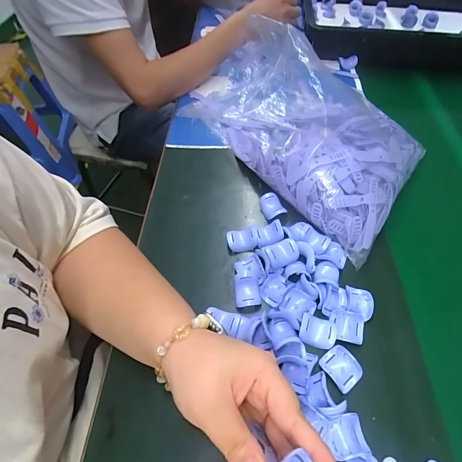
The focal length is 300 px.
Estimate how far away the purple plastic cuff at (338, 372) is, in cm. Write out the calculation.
Opposite edges: (328, 351), (355, 384)
Real size ~ 4.4 cm
Apparent size = sqrt((355 - 328)**2 + (384 - 351)**2) = 43 px
Depth = focal length * real size / apparent size = 300 * 4.4 / 43 = 30.7 cm
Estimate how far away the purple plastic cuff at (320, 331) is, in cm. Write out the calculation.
Opposite edges: (300, 326), (336, 339)
Real size ~ 4.1 cm
Apparent size = sqrt((336 - 300)**2 + (339 - 326)**2) = 38 px
Depth = focal length * real size / apparent size = 300 * 4.1 / 38 = 32.4 cm
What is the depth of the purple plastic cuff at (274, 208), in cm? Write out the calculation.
Opposite edges: (264, 194), (277, 216)
Real size ~ 3.6 cm
Apparent size = sqrt((277 - 264)**2 + (216 - 194)**2) = 26 px
Depth = focal length * real size / apparent size = 300 * 3.6 / 26 = 41.5 cm
